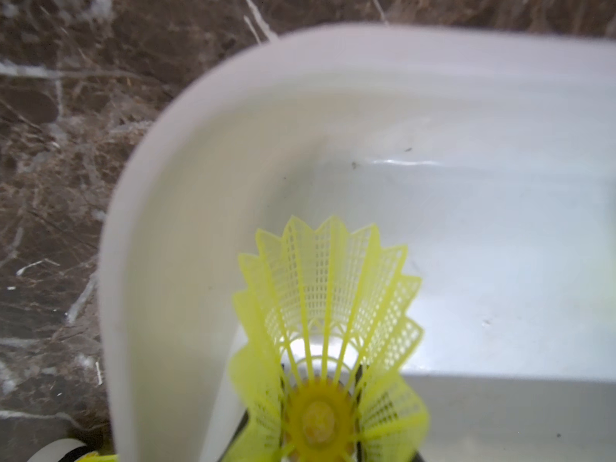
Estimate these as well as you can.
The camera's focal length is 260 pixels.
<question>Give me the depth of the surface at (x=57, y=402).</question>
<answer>13.8 centimeters</answer>
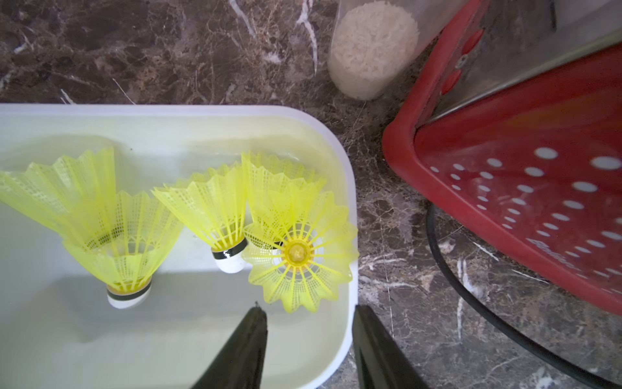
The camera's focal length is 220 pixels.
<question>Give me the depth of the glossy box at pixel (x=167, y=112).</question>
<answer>12.4 centimeters</answer>
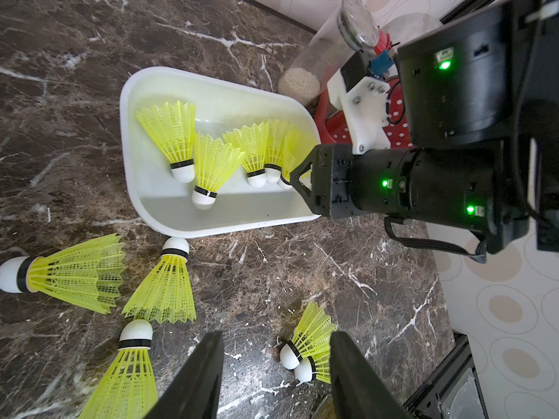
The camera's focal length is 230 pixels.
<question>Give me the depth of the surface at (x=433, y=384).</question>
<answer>48.3 centimeters</answer>
